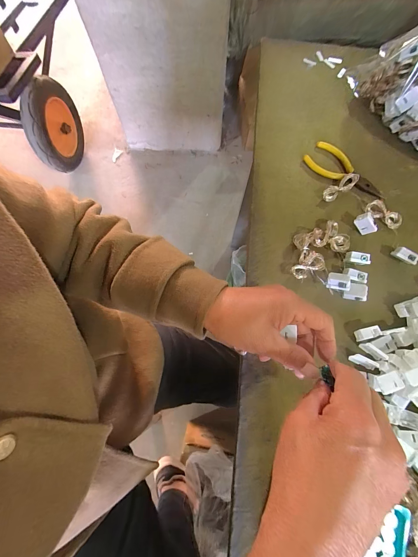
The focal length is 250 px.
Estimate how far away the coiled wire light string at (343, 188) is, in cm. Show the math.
Edge pixels: (323, 200), (358, 174)
True size across the view ≈ 6.3 cm
Size in the image = √((358 − 323)² + (200 − 174)²) = 44 px
Depth = focal length × true size / size in the image = 250 × 6.3 / 44 = 35.8 cm
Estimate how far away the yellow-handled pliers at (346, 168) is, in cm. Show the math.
Edge pixels: (306, 154), (379, 199)
True size across the view ≈ 12.6 cm
Size in the image = √((379 − 306)² + (199 − 154)²) = 86 px
Depth = focal length × true size / size in the image = 250 × 12.6 / 86 = 36.6 cm
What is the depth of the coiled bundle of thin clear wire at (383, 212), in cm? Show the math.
Edge pixels: (369, 202), (400, 226)
True size across the view ≈ 5.4 cm
Size in the image = √((400 − 369)² + (226 − 202)²) = 39 px
Depth = focal length × true size / size in the image = 250 × 5.4 / 39 = 34.6 cm
